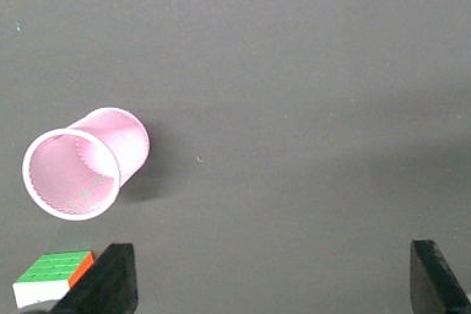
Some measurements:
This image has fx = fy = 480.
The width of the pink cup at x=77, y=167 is three inches.
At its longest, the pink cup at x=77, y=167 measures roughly five inches.
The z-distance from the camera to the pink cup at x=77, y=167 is twenty inches.
